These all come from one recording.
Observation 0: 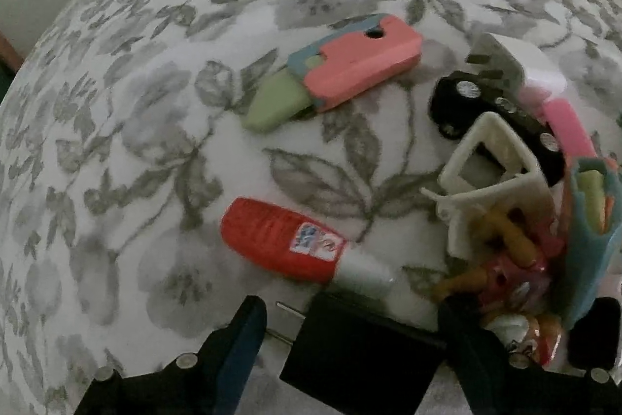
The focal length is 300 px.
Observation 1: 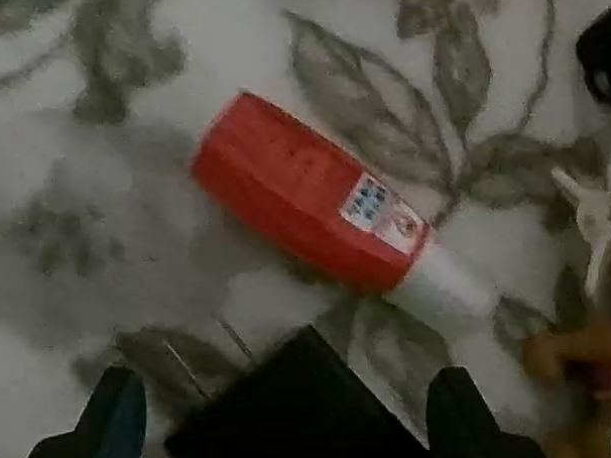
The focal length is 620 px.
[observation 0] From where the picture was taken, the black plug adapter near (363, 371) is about 3.7 inches away.
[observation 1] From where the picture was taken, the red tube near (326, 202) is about 5.0 inches away.
